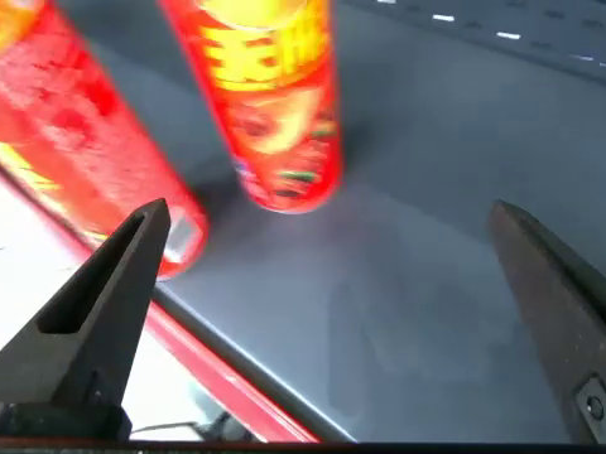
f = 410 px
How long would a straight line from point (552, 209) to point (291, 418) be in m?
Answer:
0.189
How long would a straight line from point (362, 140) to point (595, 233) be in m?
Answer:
0.147
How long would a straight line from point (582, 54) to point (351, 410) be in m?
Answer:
0.279
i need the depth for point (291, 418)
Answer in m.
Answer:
0.205
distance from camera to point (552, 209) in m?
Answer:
0.245
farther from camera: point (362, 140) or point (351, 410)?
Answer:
point (362, 140)
